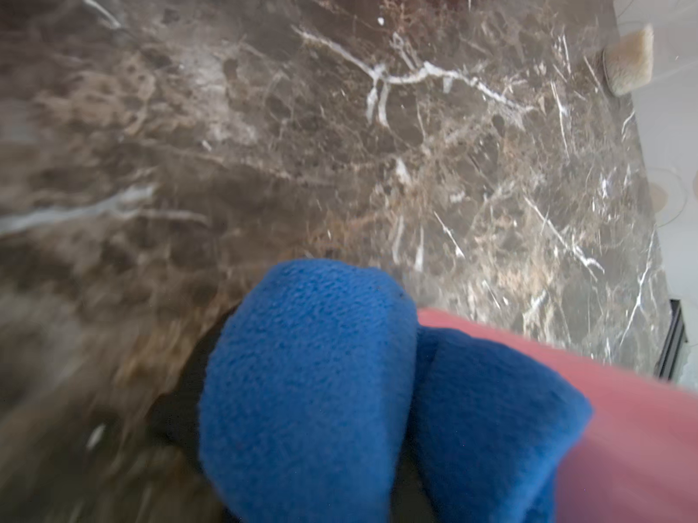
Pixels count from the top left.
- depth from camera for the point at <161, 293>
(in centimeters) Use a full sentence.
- Relative to the camera, the point at <161, 293> sits at a depth of 9.6 cm.
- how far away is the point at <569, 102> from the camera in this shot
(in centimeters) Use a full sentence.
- The camera sees the point at <569, 102> at a depth of 29.6 cm.
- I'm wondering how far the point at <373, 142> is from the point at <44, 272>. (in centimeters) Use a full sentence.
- The distance separating the point at <44, 272> and the point at <373, 142> is roughly 13.0 cm.
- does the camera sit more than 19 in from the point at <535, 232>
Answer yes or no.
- No
